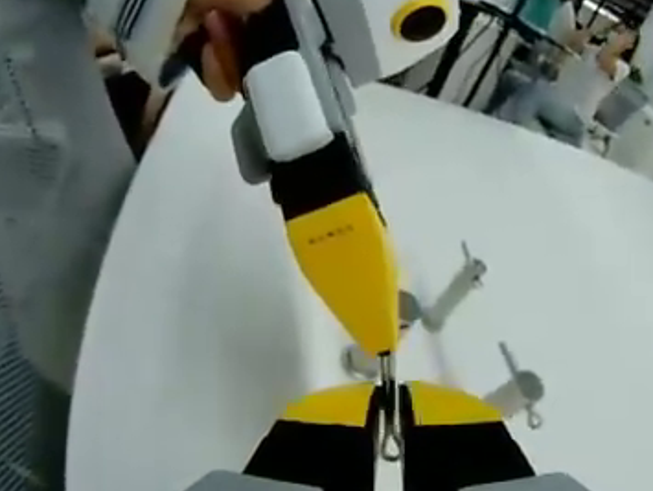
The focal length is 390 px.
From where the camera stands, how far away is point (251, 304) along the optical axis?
0.23 m

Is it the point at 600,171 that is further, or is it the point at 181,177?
the point at 600,171

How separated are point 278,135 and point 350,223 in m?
0.03

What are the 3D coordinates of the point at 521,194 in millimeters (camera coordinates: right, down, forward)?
(239, -61, 434)

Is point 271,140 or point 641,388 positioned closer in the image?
point 271,140

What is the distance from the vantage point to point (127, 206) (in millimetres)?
254

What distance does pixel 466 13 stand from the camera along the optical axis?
695 mm

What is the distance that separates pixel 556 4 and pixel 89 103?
1894mm

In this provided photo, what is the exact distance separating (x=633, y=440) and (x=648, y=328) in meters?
0.17

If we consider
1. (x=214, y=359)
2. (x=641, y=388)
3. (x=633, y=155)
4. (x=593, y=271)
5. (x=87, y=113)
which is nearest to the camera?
(x=214, y=359)

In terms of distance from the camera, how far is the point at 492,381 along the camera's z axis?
23.6cm

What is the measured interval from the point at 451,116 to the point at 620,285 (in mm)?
341

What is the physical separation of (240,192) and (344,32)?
17.7 centimetres

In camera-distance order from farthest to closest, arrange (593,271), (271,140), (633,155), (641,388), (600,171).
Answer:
1. (633,155)
2. (600,171)
3. (593,271)
4. (641,388)
5. (271,140)

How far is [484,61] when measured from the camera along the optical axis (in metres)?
1.75

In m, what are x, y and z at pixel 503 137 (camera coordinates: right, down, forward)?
(0.275, -0.169, 0.550)

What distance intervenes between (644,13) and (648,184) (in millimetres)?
5481

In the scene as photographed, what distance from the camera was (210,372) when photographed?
0.645 ft

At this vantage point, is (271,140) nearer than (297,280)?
Yes

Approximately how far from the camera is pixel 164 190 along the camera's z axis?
0.907 feet

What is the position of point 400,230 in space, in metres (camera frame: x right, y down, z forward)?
(0.061, -0.012, 0.320)

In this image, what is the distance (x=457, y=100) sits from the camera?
1918mm

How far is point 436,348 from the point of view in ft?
0.81
